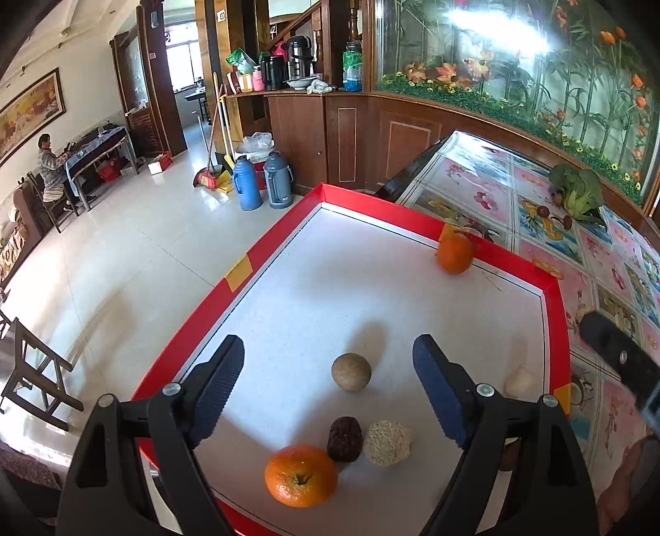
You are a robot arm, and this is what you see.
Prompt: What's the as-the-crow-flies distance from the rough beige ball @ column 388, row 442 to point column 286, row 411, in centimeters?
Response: About 6.1 cm apart.

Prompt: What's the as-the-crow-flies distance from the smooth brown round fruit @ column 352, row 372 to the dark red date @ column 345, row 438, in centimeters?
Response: About 3.7 cm apart.

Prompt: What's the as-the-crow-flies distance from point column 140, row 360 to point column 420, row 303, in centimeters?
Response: About 124.5 cm apart.

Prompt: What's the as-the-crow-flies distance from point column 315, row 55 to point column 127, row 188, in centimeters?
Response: About 249.6 cm apart.

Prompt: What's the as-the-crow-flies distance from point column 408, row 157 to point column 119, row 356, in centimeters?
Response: About 186.3 cm apart.

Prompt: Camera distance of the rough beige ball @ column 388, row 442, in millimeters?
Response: Roughly 107 mm.

